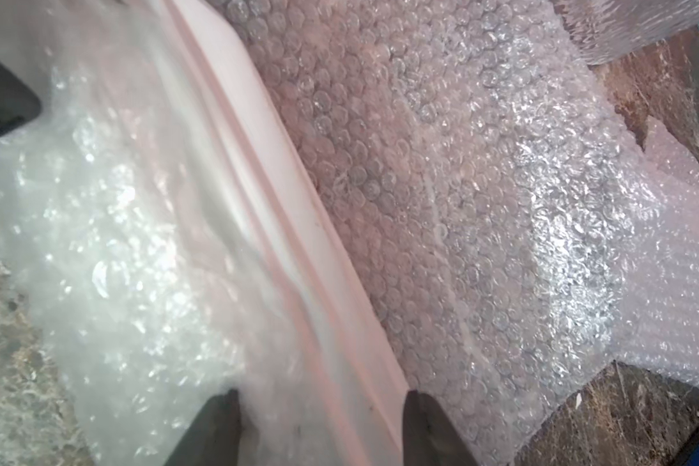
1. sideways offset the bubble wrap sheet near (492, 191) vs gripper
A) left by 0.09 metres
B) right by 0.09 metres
B) right by 0.09 metres
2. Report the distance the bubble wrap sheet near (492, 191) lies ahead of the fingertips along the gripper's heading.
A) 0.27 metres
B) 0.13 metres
B) 0.13 metres
